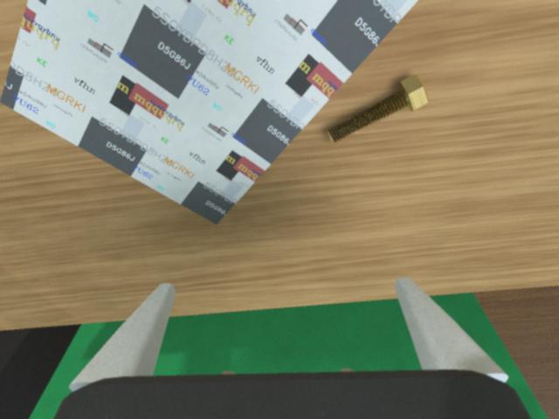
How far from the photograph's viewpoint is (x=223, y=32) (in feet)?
0.512

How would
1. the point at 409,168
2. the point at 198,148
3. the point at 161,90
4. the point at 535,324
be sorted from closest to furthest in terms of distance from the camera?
the point at 161,90, the point at 198,148, the point at 409,168, the point at 535,324

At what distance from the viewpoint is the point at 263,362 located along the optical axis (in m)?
0.608

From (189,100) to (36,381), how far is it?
1.331 metres

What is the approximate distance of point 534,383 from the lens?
6.740 ft

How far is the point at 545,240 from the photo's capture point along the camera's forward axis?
281mm

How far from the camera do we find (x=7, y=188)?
24.8 cm

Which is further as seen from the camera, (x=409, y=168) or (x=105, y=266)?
(x=105, y=266)

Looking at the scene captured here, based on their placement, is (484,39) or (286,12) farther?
(484,39)

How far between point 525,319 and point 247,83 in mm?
2040

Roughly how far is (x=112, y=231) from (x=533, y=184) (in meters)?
0.343

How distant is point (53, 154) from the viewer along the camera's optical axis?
9.04 inches

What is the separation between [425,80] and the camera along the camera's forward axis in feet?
0.652

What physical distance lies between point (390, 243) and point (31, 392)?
1.316 metres

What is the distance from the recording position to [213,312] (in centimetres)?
34.4

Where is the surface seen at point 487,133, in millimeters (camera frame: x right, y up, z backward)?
(144, 53, -220)

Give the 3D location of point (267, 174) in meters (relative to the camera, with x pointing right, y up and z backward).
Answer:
(-0.009, 0.027, -0.240)
